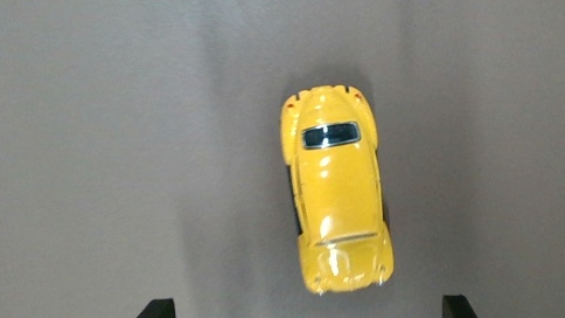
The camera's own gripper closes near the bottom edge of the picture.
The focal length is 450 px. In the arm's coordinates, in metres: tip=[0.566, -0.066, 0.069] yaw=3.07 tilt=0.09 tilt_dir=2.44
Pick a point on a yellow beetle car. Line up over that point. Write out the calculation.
Yellow beetle car: at (329, 131)
Going straight down, the gripper lands at: (309, 247)
Offset right in the picture: about 0.010 m
Offset up in the picture: about 0.055 m
Picture right, in the arm's axes = (cos(yaw), sin(yaw)) = (cos(3.07), sin(3.07)) = (-0.997, 0.072)
Picture up, in the arm's axes = (-sin(yaw), cos(yaw)) = (-0.072, -0.997)
Move = offset right * picture right + offset up * picture up = 0.010 * (-0.997, 0.072) + 0.055 * (-0.072, -0.997) = (-0.014, -0.054) m
Target = tip + move = (0.566, -0.066) + (-0.014, -0.054) = (0.552, -0.120) m
Length of the move = sqrt((-0.014)^2 + (-0.054)^2) = 0.056 m
Lined up before the move (within 0.02 m)? 0.056 >= 0.02, so no
